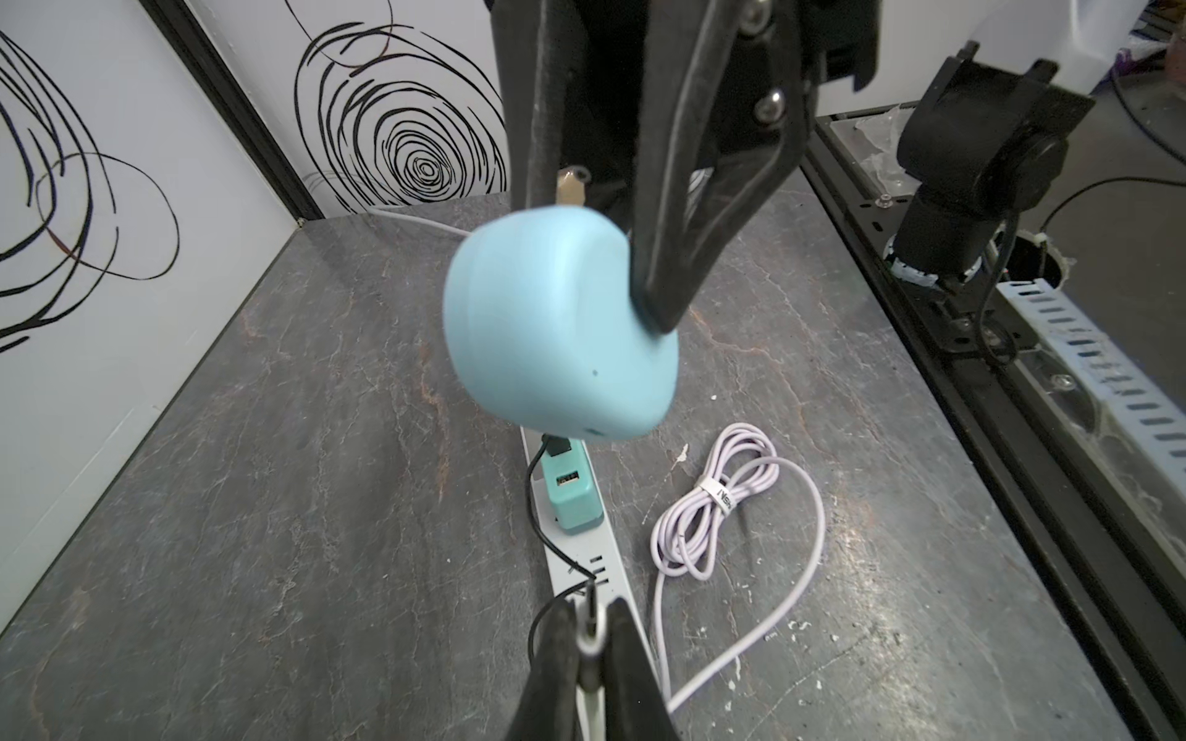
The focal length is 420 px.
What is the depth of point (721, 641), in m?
0.240
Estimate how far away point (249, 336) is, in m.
0.482
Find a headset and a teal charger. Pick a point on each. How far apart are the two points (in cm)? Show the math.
Headset: at (558, 328), depth ≈ 6.4 cm
Teal charger: at (572, 494), depth ≈ 22.5 cm
Difference in the image plane ≈ 6.8 cm
Depth difference = 22.5 - 6.4 = 16.1 cm
Total distance = √(difference in the image plane² + depth difference²) = √(6.8² + 16.1²) = 17.5 cm
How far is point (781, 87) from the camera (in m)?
0.096
